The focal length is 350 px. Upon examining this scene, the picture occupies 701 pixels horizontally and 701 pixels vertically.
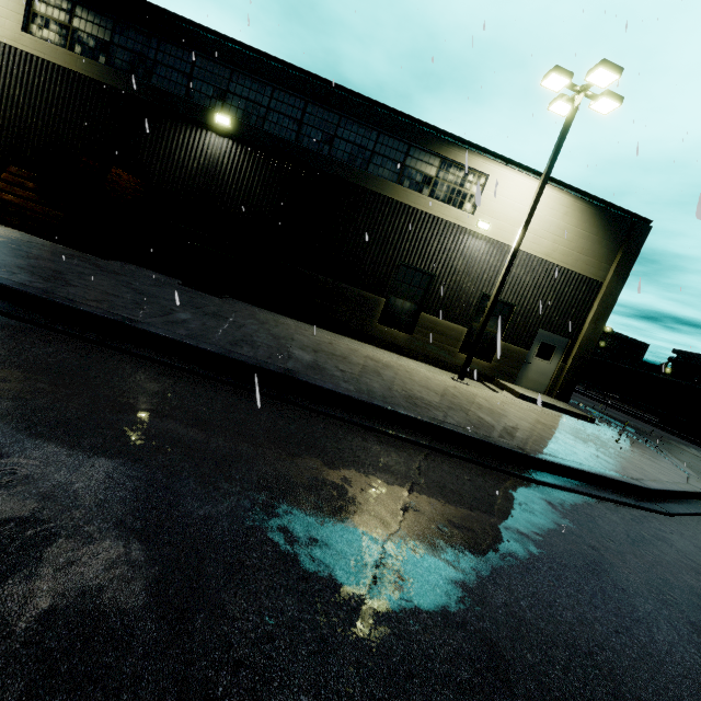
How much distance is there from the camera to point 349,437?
4.49m

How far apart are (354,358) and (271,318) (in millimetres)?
2986

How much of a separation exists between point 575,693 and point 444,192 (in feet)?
44.9

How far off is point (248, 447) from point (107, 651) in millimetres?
1950

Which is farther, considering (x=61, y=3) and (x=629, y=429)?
(x=629, y=429)

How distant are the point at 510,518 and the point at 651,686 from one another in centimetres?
166

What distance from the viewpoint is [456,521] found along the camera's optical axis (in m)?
3.45

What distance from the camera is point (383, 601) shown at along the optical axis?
7.24 ft

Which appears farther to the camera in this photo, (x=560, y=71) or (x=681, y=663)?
(x=560, y=71)

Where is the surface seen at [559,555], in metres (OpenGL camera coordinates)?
(2.10, -2.07, -3.53)

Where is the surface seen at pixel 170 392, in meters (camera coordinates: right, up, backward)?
(-2.02, -0.47, -3.93)

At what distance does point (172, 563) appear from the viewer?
195 cm

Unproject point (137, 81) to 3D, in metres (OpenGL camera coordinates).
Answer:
(-7.07, 8.92, -11.62)

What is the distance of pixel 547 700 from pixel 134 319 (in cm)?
585

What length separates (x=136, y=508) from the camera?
2.22 meters

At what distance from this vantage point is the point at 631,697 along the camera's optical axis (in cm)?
219

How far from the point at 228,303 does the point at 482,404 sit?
727cm

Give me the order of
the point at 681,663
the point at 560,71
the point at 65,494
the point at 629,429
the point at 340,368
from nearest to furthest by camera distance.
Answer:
the point at 65,494, the point at 681,663, the point at 340,368, the point at 560,71, the point at 629,429

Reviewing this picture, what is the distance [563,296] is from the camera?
13.9 meters

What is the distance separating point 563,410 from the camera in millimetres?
12648

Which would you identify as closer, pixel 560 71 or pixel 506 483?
pixel 506 483

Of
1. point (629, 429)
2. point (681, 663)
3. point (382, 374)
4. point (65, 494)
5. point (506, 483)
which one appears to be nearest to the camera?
point (65, 494)

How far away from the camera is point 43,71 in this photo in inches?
449
